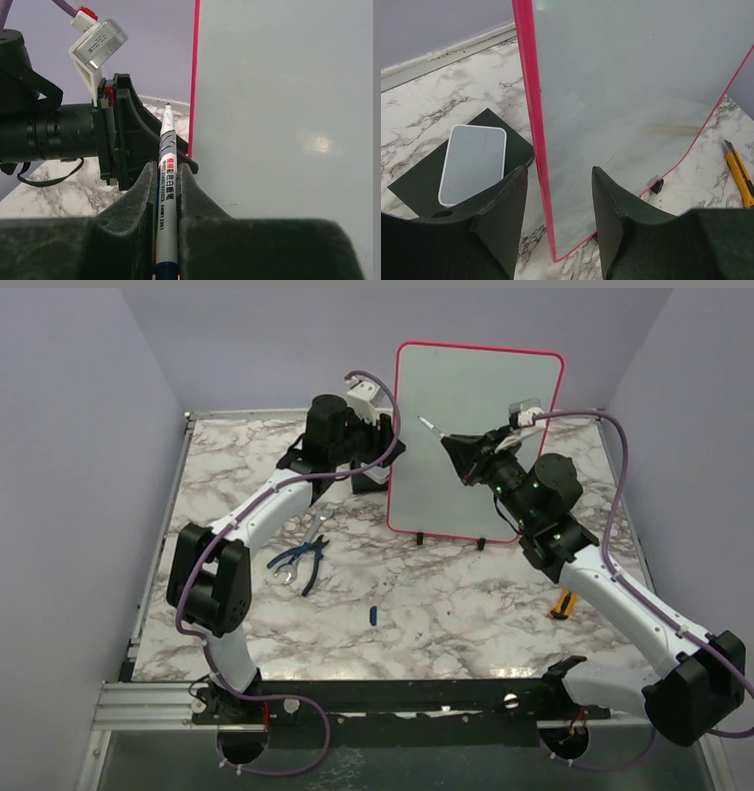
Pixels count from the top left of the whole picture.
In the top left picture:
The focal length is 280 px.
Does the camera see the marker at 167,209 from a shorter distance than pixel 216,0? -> Yep
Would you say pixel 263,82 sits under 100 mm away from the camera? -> Nope
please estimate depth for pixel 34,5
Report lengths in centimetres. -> 67.5 cm
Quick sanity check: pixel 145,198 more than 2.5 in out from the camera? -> Yep
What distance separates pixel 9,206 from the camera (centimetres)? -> 65.4 cm
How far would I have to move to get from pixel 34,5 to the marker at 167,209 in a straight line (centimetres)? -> 77.4 cm
